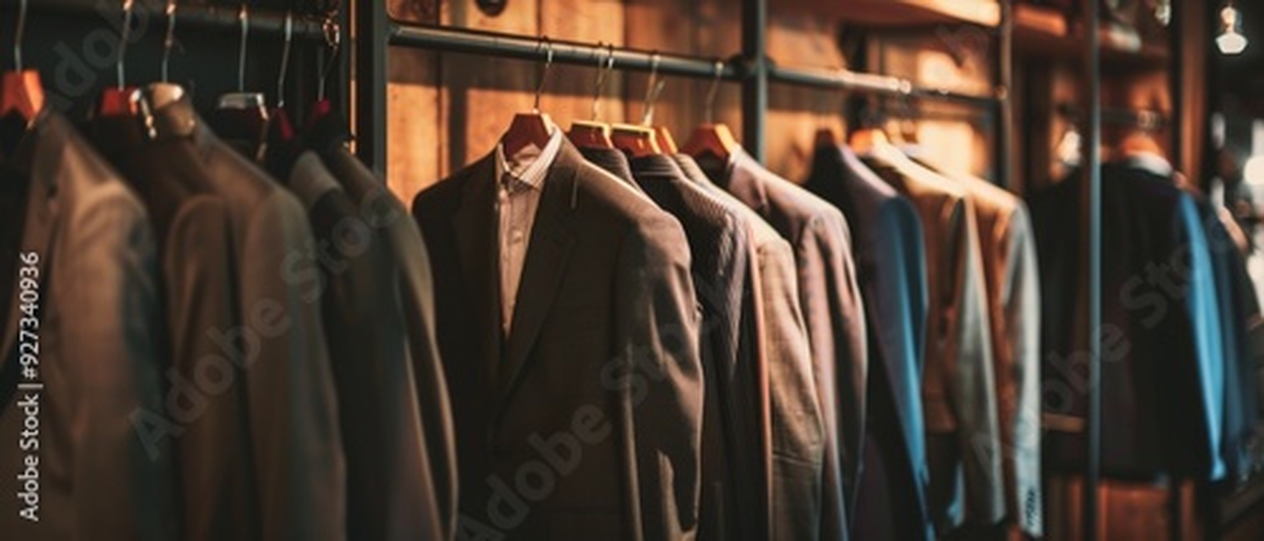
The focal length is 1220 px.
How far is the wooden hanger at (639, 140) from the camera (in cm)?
182.1
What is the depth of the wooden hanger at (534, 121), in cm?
163.7
